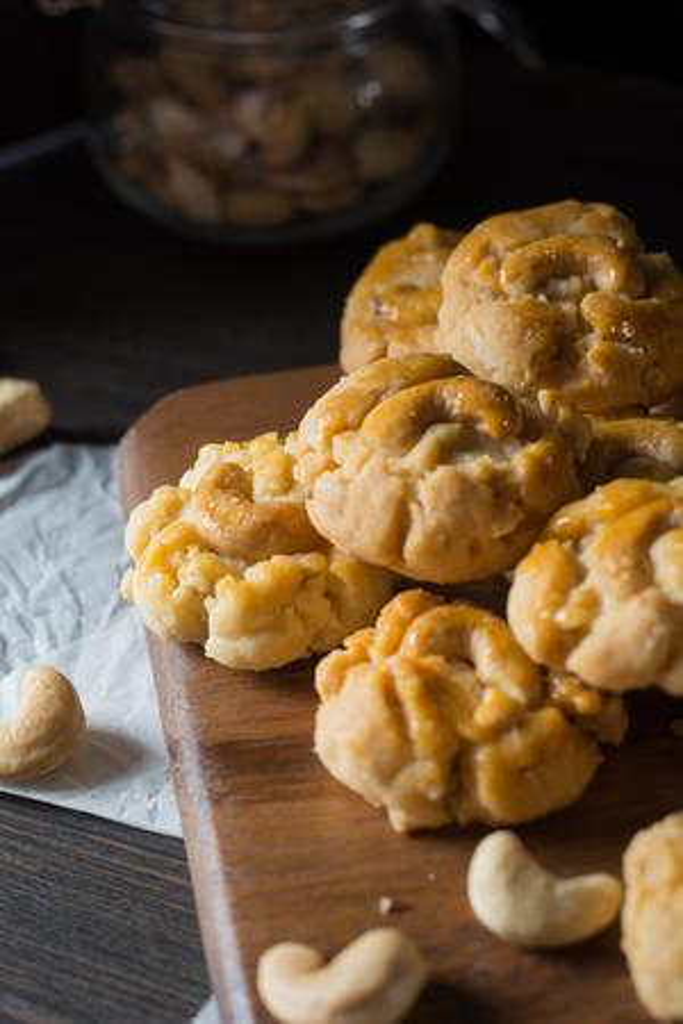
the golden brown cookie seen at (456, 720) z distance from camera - 43.3cm
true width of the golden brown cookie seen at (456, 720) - 4.4cm
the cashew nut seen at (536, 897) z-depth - 41.8cm
